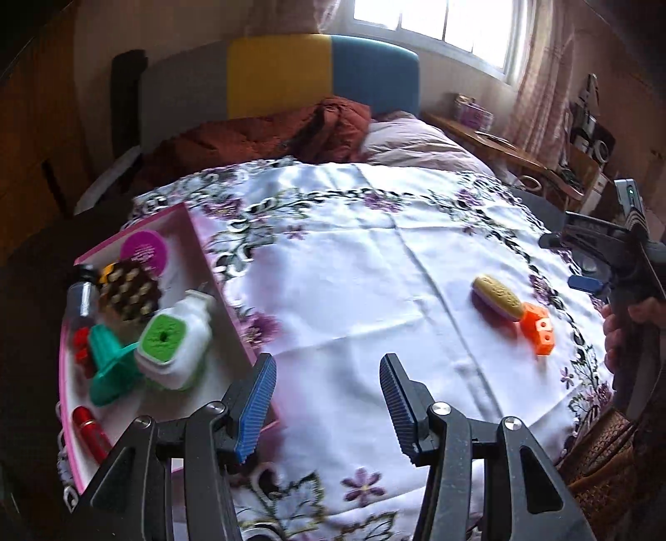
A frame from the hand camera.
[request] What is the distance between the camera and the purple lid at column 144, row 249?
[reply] ~22.3 centimeters.
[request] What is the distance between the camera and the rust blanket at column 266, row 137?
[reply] ~61.0 centimeters.
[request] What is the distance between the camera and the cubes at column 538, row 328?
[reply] ~21.7 centimeters.
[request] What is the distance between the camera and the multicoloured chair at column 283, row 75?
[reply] ~66.2 centimeters.
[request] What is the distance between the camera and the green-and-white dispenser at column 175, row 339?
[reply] ~15.3 centimeters.
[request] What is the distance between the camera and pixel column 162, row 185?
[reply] ~57.9 centimeters.
